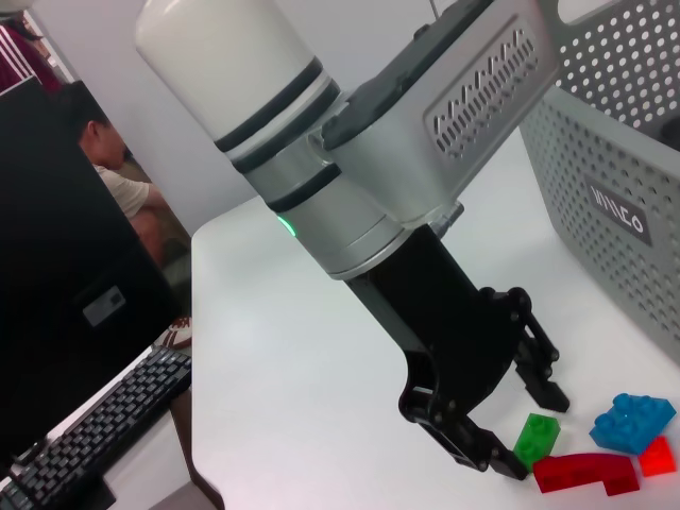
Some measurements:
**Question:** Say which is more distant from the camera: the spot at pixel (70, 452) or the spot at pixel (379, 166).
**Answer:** The spot at pixel (70, 452) lies farther out.

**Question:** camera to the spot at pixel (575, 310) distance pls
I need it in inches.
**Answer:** The depth is 16.4 inches.

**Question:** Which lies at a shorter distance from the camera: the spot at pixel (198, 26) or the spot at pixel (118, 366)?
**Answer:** the spot at pixel (198, 26)

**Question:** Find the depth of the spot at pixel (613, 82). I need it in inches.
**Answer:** Its depth is about 18.4 inches.

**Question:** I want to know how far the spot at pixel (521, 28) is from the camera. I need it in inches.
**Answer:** Maybe 9.4 inches.

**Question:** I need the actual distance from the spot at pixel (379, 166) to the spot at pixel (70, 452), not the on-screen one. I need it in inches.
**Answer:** ~30.3 inches

